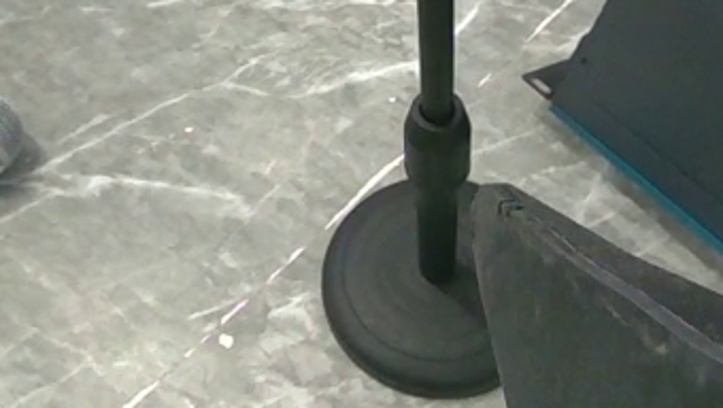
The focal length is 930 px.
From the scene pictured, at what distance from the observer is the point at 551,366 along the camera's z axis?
119 millimetres

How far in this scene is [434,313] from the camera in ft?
1.44

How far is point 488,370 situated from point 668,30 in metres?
0.17

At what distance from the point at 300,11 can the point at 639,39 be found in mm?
204

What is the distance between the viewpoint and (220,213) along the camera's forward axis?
0.49 m

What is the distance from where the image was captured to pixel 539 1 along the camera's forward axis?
0.55m

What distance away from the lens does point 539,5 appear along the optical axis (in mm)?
543

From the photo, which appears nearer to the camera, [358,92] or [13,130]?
[13,130]

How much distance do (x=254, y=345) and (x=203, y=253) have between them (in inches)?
2.25

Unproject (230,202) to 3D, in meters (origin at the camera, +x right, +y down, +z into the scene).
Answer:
(-0.071, -0.001, 0.493)

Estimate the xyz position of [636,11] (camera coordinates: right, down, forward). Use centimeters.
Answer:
(12.4, -8.8, 43.2)

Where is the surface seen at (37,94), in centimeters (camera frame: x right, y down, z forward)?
(-19.6, -6.5, 53.6)

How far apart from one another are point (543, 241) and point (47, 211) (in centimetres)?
42.3

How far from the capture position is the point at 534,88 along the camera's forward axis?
1.652ft

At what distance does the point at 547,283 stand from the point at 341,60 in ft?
1.40

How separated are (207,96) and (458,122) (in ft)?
0.76

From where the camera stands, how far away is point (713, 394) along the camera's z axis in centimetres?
8.0

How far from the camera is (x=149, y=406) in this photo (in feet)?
1.45

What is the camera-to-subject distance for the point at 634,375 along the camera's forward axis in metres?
0.10
